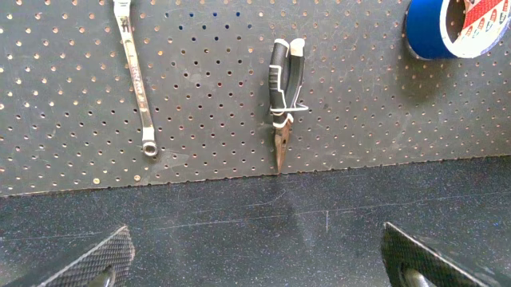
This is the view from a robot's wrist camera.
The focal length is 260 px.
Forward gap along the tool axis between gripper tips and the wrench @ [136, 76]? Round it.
approx. 21 cm
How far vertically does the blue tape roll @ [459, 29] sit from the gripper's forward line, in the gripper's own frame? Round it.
up 6 cm
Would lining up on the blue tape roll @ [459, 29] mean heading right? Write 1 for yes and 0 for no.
1
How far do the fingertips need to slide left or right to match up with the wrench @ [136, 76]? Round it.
left 14 cm
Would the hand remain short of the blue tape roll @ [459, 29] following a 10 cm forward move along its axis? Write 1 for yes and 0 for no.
1
